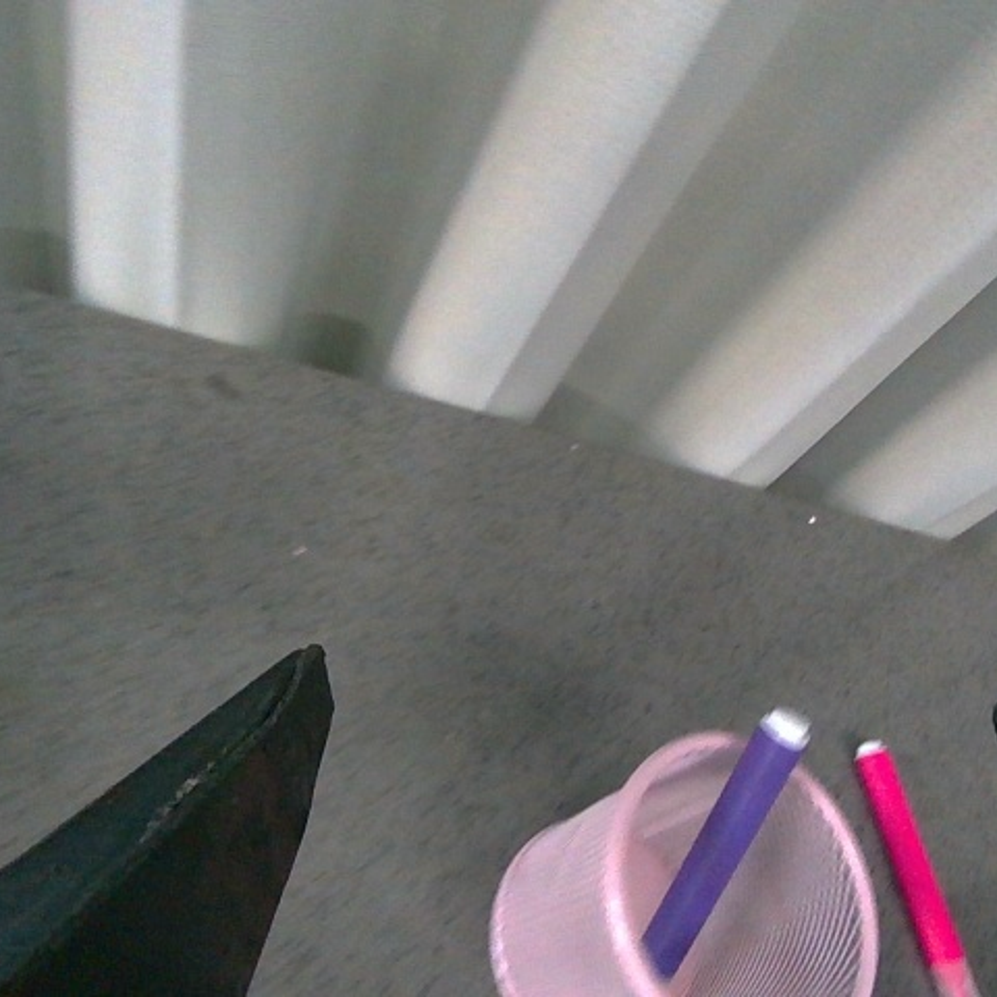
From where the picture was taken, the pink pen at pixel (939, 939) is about 14.2 inches away.
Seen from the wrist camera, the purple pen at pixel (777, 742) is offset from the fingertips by 1.9 inches to the right.
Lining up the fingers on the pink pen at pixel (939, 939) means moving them 5.9 inches to the right and 10.8 inches down.
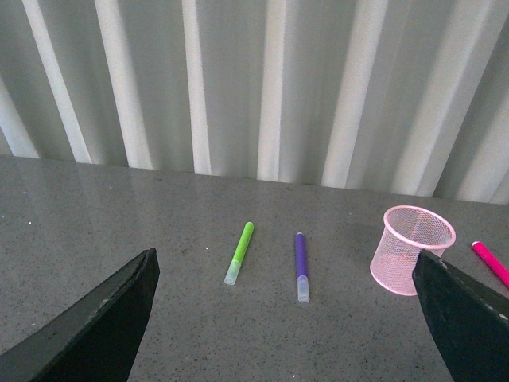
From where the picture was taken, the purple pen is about 17.4 inches away.
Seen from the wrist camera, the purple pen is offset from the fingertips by 2.4 inches to the right.
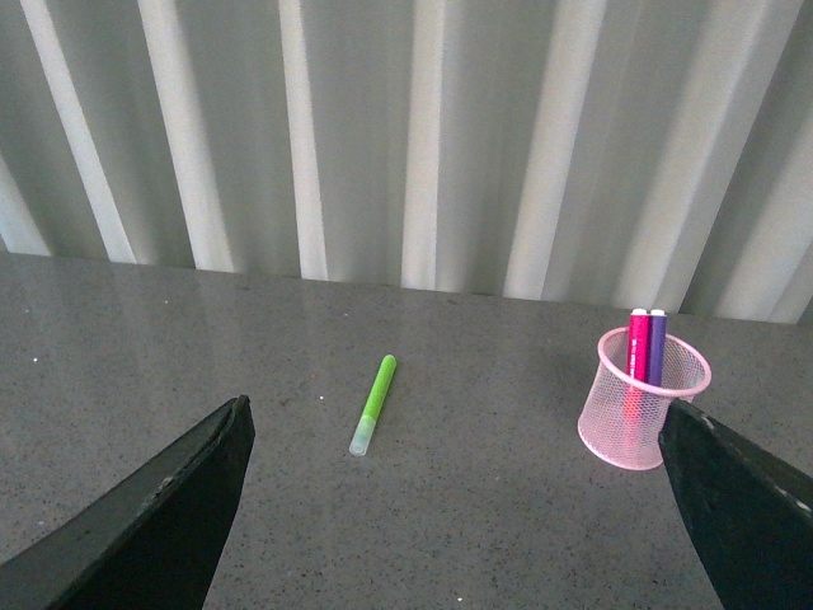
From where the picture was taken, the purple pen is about 17.8 inches away.
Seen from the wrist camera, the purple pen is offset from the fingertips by 8.5 inches to the right.
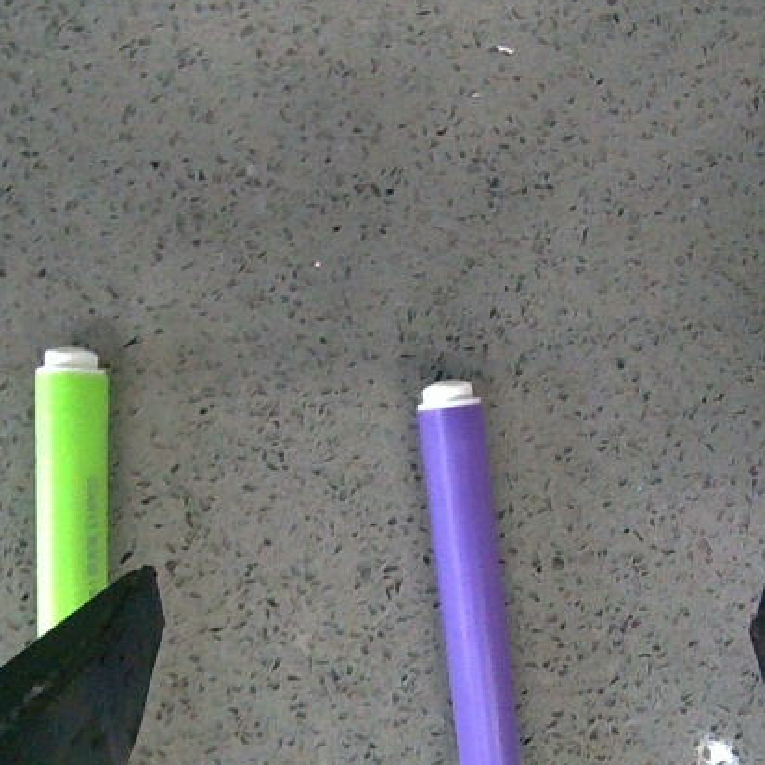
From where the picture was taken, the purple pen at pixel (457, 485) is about 6.8 inches away.
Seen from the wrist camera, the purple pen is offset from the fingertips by 0.3 inches to the right.
